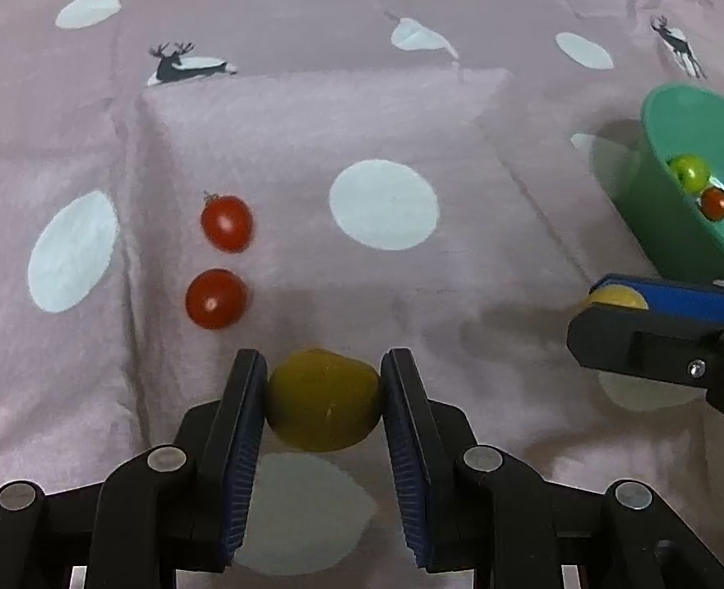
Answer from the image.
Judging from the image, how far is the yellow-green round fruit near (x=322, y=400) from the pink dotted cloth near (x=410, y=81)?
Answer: 11.4 in
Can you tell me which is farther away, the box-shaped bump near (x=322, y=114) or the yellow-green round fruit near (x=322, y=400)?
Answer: the box-shaped bump
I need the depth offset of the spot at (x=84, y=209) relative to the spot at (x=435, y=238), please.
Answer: -2.1 in
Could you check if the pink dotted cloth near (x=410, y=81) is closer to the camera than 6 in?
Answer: no
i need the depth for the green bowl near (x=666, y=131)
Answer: 13.1 in
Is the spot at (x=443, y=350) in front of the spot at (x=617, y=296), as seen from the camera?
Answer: no
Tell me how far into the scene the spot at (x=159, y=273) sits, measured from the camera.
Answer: 9.6 in
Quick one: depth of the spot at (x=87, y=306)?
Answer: 8.5 in
